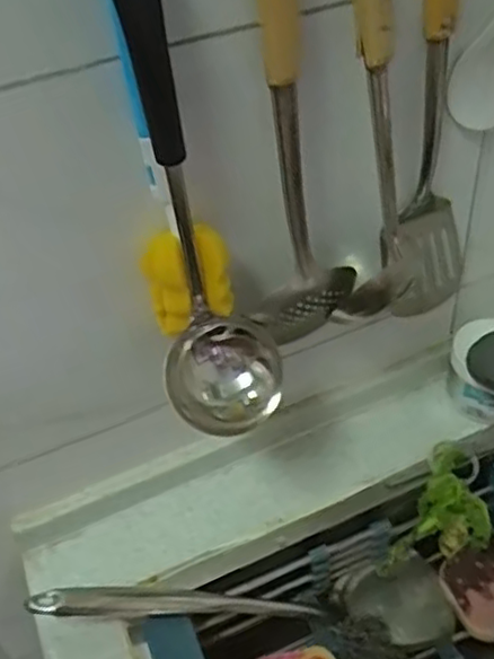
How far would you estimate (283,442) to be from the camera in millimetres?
715

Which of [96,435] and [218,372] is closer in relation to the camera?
[218,372]

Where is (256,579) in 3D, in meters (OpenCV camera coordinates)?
(0.009, 0.219, 0.647)

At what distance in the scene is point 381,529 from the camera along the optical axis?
663 mm

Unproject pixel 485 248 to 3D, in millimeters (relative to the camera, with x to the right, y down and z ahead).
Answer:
(227, -77, 685)

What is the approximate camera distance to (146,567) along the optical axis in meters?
0.649

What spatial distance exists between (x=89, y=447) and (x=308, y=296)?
0.231m

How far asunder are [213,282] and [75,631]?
30.7 centimetres

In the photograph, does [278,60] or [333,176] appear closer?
[278,60]

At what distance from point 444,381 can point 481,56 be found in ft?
1.147

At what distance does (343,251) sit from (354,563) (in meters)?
0.290

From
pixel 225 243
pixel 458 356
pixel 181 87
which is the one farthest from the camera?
pixel 458 356

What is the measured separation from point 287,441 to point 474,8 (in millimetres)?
416

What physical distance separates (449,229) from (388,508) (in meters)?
0.259

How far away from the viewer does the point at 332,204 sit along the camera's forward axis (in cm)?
59.6

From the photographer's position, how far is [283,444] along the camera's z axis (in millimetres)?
716

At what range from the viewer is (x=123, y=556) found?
2.153ft

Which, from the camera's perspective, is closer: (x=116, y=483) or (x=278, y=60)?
(x=278, y=60)

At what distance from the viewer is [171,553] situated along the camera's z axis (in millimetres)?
655

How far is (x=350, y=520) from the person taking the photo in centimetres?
66.4

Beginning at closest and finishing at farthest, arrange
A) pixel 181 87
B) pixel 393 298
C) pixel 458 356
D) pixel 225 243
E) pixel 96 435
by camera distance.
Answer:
pixel 181 87, pixel 225 243, pixel 393 298, pixel 96 435, pixel 458 356

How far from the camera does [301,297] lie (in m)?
0.542

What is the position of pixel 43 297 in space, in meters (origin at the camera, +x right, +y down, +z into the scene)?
(-0.151, -0.024, 0.550)
